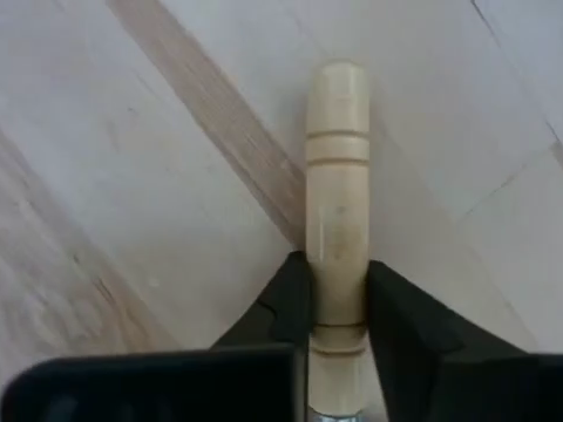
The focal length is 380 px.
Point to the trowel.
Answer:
(337,152)

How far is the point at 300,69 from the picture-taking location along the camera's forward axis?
111 millimetres

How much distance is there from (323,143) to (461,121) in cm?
4.9

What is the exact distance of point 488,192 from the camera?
11.5 centimetres

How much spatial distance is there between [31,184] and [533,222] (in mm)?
149

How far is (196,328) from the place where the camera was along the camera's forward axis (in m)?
0.111

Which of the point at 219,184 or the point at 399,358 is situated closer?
the point at 399,358

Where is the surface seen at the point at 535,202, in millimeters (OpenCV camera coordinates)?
(82, -3, 115)

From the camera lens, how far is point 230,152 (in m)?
0.110

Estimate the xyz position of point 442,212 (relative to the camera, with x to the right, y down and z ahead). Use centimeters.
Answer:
(5.0, 0.1, 11.4)

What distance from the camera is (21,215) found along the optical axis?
108 millimetres

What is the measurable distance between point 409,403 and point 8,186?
0.370 feet

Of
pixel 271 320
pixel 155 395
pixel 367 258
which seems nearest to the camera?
pixel 155 395

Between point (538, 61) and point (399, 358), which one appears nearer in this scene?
point (399, 358)

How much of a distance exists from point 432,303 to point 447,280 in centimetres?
4.6

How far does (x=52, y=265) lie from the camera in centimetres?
10.9

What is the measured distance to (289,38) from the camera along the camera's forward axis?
0.110 meters

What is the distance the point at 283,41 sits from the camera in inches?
4.34
